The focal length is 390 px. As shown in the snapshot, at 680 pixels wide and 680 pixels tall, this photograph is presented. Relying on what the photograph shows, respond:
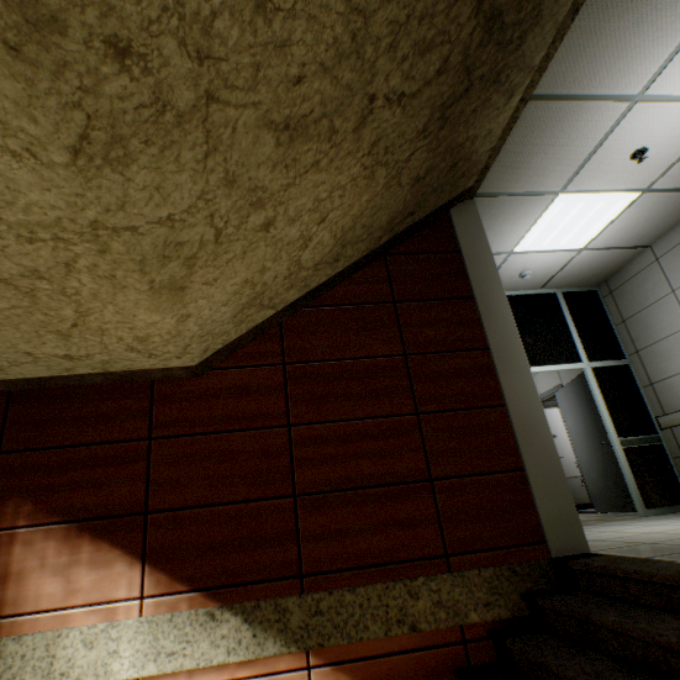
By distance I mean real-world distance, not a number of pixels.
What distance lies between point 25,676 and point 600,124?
18.8ft

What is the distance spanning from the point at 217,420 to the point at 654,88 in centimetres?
431

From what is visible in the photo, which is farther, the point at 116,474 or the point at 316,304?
the point at 316,304

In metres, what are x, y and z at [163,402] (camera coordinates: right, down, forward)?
(-1.33, 0.48, 2.88)

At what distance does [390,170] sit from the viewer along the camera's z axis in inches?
104

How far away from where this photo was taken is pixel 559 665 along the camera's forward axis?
6.12 ft

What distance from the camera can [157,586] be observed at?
2.39 metres

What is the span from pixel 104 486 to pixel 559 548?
10.5ft

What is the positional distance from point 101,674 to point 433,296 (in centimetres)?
351

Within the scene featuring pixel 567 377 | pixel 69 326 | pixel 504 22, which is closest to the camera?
pixel 69 326

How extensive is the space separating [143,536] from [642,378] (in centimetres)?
643

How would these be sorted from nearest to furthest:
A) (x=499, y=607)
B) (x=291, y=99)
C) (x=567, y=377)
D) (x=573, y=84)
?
(x=291, y=99)
(x=499, y=607)
(x=573, y=84)
(x=567, y=377)

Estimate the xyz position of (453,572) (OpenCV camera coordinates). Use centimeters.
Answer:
(76, 156, 261)

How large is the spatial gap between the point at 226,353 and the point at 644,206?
194 inches

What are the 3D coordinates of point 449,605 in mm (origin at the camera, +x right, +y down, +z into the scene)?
(712, 1735, 2524)

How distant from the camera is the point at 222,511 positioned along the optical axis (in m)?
2.62

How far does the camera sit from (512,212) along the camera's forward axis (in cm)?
450

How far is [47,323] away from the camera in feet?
6.74

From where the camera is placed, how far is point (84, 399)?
282 cm

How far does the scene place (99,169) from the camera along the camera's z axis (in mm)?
1316

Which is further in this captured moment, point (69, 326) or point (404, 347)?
point (404, 347)

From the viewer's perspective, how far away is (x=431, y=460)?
294cm

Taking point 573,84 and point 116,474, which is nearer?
point 116,474
